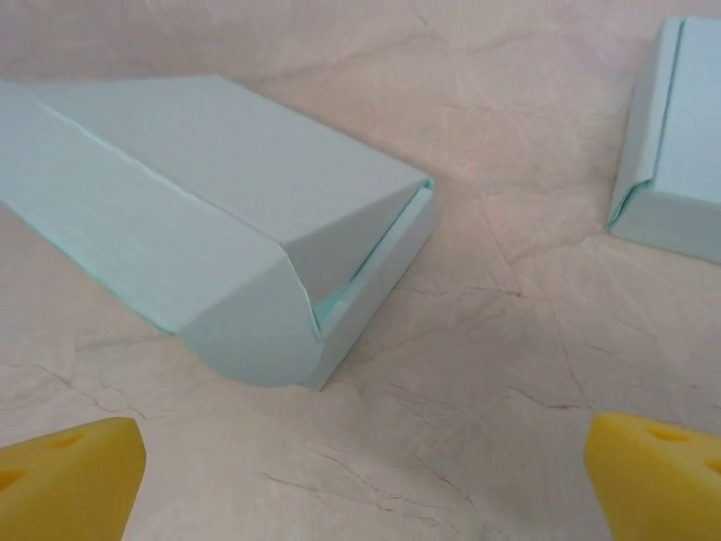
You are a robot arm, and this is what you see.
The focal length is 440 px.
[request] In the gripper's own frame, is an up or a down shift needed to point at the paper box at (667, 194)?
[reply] up
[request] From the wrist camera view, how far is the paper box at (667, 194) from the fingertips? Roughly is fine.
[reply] 169 mm
